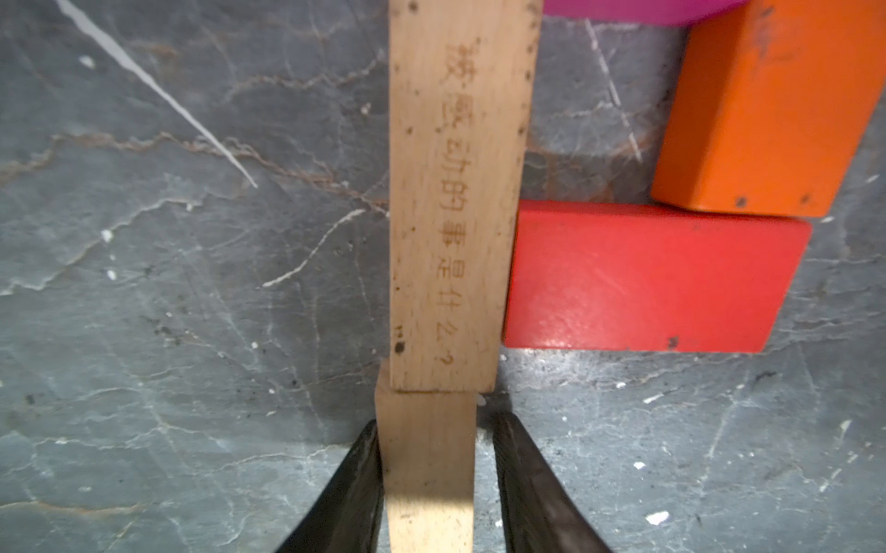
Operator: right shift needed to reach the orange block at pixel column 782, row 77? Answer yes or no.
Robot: Yes
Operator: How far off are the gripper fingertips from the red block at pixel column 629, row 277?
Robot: About 6.9 cm
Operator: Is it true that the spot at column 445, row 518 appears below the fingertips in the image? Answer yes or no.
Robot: Yes
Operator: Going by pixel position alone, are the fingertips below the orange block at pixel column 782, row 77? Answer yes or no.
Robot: Yes
